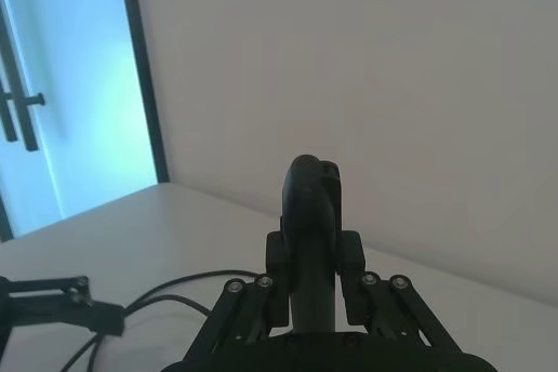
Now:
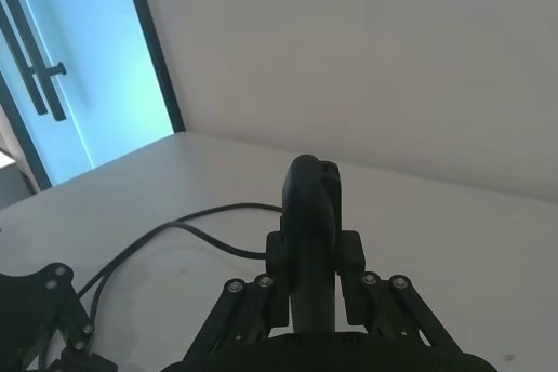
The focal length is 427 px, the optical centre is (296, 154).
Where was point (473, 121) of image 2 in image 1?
[449, 216]
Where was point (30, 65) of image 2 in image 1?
[7, 91]
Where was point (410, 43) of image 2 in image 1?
[398, 139]
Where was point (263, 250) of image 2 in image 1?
hidden
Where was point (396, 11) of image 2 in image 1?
[388, 109]
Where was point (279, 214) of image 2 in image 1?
hidden
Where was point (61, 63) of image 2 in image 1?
[41, 93]
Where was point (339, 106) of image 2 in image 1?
hidden
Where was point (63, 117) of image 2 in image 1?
[33, 146]
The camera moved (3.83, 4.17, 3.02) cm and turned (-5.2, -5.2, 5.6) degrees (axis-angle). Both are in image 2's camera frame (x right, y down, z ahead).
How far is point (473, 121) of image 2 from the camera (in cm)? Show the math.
Match in image 1: (449, 216)
Lens distortion: small
Without the rotation = (449, 216) rotated by (5.2, 5.2, -5.6) degrees = (497, 161)
Parallax in y = 161 - 121 = 40 px
Pixels from centre = 161 - 154 = 7 px
Depth = (focal length · move down - pixels from centre · move ahead) / parallax = (427 · 4.17 - 7 · 3.02) / 40 = (1780.59 - 21.14) / 40 = 1759.45 / 40 = 44.0 cm
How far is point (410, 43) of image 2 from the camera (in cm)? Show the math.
Match in image 1: (398, 139)
Lens distortion: small
Without the rotation = (398, 139) rotated by (5.2, 5.2, -5.6) degrees = (437, 87)
Parallax in y = 87 - 43 = 44 px
Pixels from centre = 87 - 154 = -67 px
Depth = (focal length · move down - pixels from centre · move ahead) / parallax = (427 · 4.17 - (-67) · 3.02) / 44 = (1780.59 - (-202.34)) / 44 = 1982.93 / 44 = 45.1 cm
